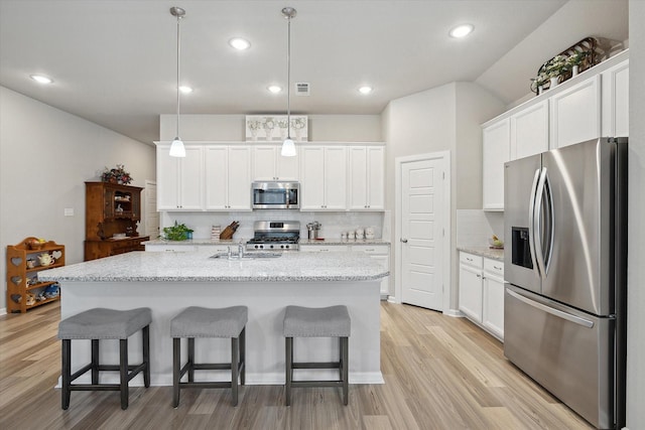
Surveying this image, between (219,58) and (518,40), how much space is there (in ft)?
9.74

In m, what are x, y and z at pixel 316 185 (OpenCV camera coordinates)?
(-0.08, -0.45, 5.07)

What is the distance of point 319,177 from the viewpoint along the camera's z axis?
199 inches

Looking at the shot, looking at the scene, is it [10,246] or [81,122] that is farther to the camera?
[81,122]

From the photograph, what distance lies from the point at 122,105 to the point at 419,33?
4276 mm

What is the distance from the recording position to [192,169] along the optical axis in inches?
200

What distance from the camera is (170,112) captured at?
524cm

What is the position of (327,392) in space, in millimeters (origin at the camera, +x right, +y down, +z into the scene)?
(32, 1265, 2369)

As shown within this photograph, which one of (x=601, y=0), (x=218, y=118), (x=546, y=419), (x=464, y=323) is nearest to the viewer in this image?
(x=546, y=419)

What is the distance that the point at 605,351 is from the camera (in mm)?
1916

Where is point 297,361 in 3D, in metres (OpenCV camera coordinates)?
(-0.18, 1.09, 2.48)

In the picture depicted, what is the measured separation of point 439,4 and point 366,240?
317 centimetres

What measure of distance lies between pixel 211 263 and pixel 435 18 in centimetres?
276

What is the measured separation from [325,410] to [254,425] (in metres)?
0.45

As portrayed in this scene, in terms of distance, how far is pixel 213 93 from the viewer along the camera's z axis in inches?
175

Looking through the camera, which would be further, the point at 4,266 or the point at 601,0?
the point at 4,266

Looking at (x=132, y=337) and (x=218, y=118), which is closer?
(x=132, y=337)

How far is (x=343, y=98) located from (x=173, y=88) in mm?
2228

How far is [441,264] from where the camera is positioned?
423cm

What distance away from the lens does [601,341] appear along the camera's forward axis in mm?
1916

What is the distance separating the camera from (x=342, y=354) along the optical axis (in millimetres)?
2203

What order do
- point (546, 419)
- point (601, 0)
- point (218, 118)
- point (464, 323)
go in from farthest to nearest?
point (218, 118)
point (464, 323)
point (601, 0)
point (546, 419)

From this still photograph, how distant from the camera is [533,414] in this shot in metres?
2.13
